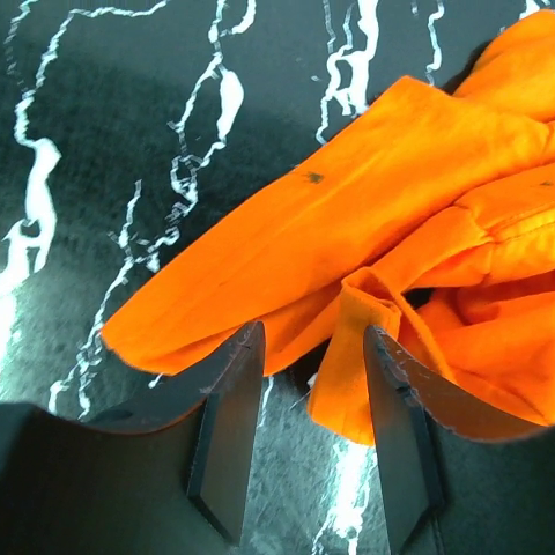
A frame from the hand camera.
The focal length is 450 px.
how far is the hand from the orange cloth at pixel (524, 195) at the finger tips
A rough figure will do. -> approximately 101 millimeters
